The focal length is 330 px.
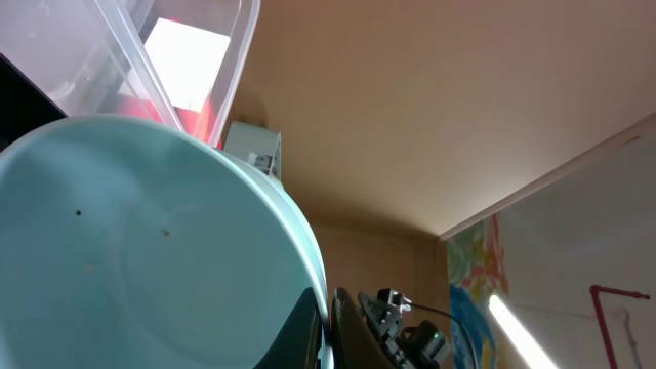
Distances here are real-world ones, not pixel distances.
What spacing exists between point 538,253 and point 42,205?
8.974 feet

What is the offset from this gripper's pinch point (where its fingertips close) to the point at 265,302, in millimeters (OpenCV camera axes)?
(-25, 14, 40)

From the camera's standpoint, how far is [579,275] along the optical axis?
2.023 meters

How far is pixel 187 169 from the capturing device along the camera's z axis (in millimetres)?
127

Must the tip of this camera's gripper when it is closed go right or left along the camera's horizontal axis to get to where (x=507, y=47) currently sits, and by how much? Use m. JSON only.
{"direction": "right", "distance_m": 0.274}

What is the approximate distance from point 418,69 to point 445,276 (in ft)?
3.115

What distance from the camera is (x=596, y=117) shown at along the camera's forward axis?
0.611 metres

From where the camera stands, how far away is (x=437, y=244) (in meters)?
1.328

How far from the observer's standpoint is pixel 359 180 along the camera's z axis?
945mm

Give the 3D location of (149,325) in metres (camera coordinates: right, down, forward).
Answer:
(-0.077, 0.060, 0.141)

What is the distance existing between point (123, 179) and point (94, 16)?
0.186 meters

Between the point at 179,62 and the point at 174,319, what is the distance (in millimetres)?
199

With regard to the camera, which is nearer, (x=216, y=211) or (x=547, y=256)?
(x=216, y=211)

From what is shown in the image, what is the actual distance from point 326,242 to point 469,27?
96.7 cm

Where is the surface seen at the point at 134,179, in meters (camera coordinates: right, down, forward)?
(-0.076, -0.002, 0.129)

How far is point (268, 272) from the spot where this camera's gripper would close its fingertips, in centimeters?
4.4

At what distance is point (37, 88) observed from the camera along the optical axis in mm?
163

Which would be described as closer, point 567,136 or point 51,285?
point 51,285

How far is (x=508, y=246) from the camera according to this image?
2.527m

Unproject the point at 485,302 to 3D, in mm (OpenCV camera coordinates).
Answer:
(1064, 798, 2249)

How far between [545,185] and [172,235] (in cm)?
91.8

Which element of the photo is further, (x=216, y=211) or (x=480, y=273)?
(x=480, y=273)

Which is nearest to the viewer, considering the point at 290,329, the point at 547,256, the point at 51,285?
the point at 290,329

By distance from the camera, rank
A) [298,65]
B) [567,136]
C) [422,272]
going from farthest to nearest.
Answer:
[422,272]
[567,136]
[298,65]

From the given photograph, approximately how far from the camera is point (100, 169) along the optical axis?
4.76 inches

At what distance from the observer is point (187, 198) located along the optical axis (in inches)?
5.31

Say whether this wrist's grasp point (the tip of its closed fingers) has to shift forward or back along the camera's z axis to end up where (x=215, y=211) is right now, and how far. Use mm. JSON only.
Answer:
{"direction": "forward", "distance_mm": 38}
